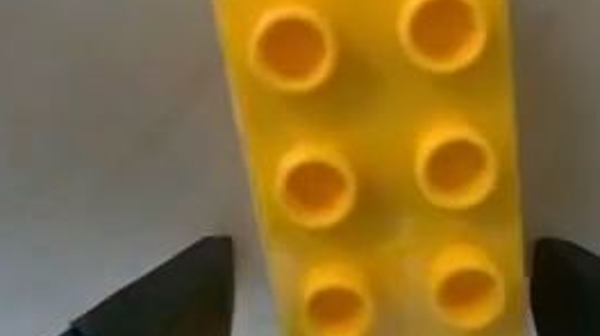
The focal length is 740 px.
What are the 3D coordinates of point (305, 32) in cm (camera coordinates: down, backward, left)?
(-1.5, -8.3, -0.1)

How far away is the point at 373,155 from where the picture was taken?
0.290 ft

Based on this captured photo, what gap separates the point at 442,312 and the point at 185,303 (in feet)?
0.107

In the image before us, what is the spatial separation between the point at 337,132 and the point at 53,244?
0.177ft

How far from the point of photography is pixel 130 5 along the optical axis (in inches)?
4.03

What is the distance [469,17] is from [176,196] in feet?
0.174

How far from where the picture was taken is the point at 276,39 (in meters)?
0.084

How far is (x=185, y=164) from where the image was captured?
0.111 m

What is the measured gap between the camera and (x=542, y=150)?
0.108m

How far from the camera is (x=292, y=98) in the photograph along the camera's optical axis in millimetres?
86

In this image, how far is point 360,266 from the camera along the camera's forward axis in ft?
0.305

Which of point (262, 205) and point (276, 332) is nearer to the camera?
point (262, 205)

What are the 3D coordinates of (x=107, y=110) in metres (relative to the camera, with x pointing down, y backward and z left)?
(-0.008, -0.108, 0.028)

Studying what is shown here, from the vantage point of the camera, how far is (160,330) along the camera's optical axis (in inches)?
2.94

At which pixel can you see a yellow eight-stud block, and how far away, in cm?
(380,196), 9.0 cm

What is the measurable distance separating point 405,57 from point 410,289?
30mm
